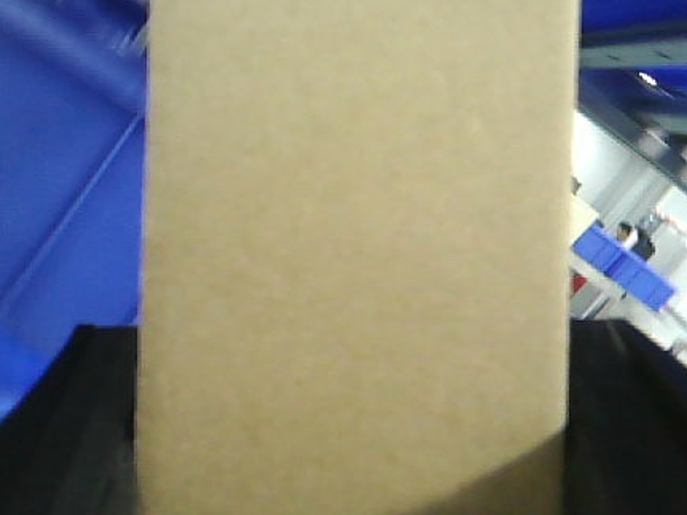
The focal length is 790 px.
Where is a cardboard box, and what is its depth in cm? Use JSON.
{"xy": [357, 185], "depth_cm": 8.6}
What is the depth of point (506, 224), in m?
0.086
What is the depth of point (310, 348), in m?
0.086
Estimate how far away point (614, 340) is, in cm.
9.9
